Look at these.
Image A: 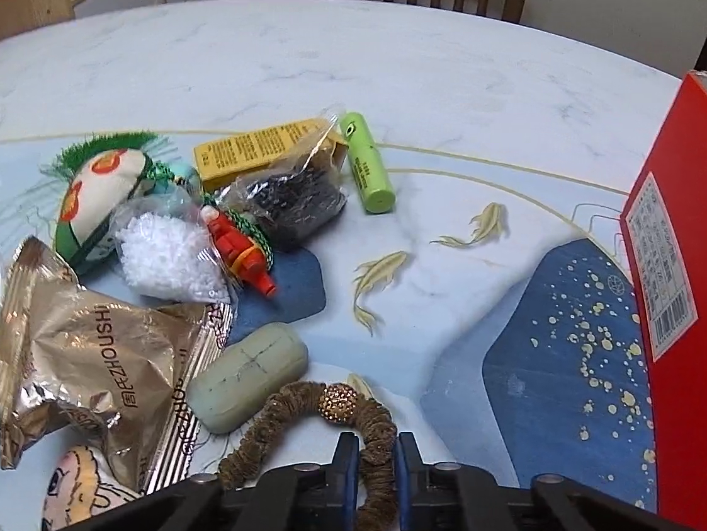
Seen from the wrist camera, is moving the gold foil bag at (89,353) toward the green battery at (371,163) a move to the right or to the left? right
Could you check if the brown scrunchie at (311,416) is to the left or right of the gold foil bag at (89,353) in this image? right
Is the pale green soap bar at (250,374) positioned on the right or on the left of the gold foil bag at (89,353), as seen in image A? right
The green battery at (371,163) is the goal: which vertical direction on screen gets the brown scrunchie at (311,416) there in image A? up
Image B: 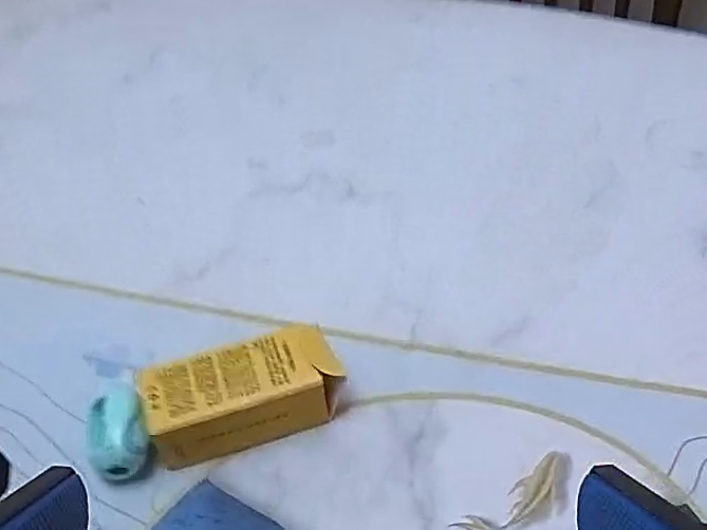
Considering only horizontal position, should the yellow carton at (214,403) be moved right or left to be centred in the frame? right
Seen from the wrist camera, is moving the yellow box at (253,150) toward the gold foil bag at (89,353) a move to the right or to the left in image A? left
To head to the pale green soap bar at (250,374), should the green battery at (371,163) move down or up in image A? down
